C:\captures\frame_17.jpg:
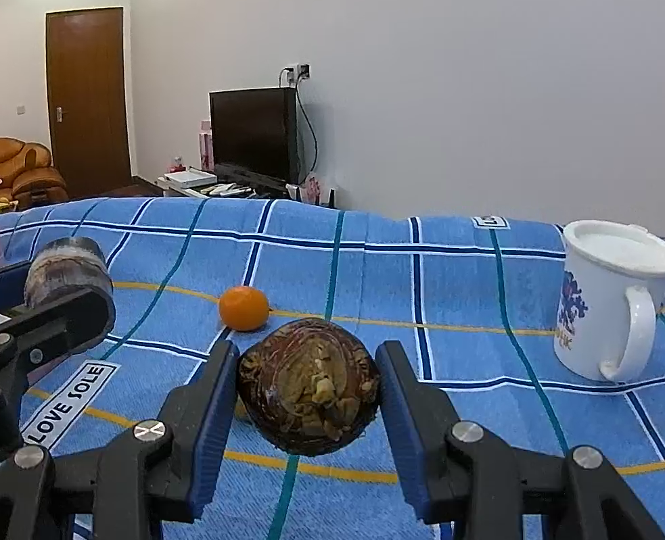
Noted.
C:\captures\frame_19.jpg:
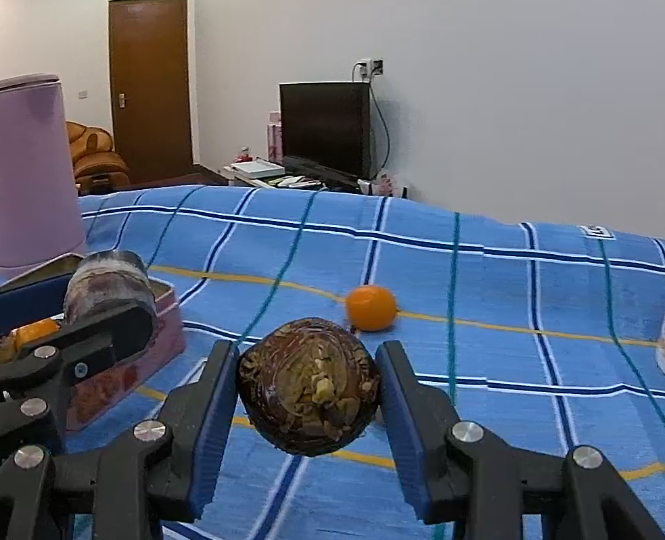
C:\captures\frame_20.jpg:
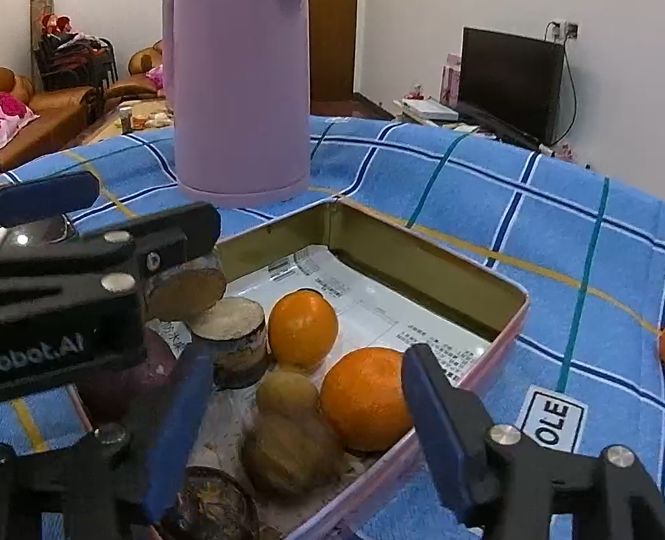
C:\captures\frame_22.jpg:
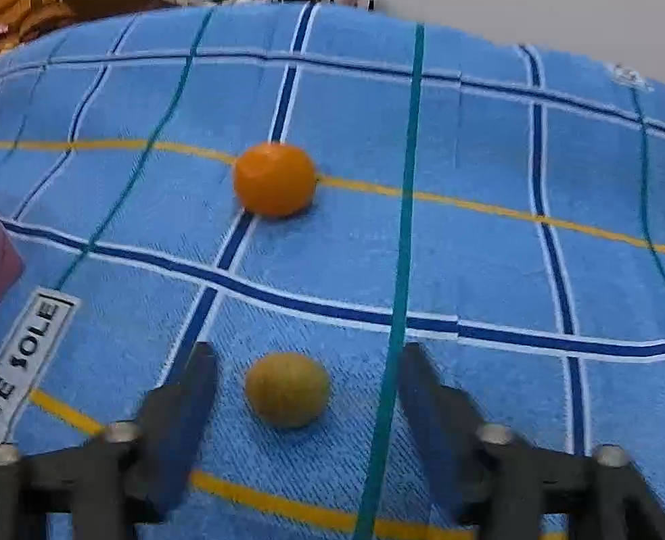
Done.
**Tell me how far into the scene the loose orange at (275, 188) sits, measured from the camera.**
18.8 cm

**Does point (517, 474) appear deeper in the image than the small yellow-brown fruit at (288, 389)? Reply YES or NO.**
NO

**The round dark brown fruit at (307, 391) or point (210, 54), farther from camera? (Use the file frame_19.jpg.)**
Point (210, 54)

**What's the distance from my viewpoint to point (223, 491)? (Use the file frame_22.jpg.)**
12.0 cm

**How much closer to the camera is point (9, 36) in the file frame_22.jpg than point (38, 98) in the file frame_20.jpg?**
48.6 cm

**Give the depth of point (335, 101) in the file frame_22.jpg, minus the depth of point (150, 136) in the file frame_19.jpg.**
-376.4 cm

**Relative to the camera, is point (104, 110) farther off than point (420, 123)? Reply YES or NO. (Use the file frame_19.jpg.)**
YES

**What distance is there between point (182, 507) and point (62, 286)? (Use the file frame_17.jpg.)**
10.7 cm

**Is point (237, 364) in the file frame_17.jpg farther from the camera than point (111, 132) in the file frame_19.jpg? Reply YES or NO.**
NO

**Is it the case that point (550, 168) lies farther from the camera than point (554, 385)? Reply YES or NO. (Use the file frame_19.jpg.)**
YES

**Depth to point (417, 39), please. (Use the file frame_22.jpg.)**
23.1 cm

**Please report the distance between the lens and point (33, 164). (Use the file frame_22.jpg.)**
24.1 cm

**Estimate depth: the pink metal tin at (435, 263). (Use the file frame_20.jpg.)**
24.1 cm

